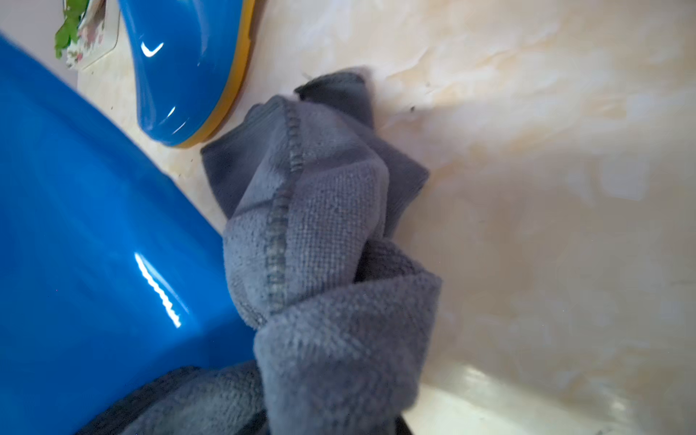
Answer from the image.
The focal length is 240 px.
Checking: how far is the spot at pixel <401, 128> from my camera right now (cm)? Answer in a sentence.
The range from the camera to the spot at pixel <401, 128> is 13.7 centimetres.
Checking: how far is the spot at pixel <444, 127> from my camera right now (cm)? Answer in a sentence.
The range from the camera to the spot at pixel <444, 127> is 12.5 centimetres.
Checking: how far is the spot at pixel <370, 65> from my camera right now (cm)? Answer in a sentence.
The range from the camera to the spot at pixel <370, 65> is 14.8 centimetres.
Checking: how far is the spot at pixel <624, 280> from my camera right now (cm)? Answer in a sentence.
The range from the camera to the spot at pixel <624, 280> is 9.1 centimetres.
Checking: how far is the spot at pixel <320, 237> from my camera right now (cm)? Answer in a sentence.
The range from the camera to the spot at pixel <320, 237> is 7.1 centimetres.
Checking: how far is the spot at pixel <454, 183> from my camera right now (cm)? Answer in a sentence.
The range from the camera to the spot at pixel <454, 183> is 12.2 centimetres.
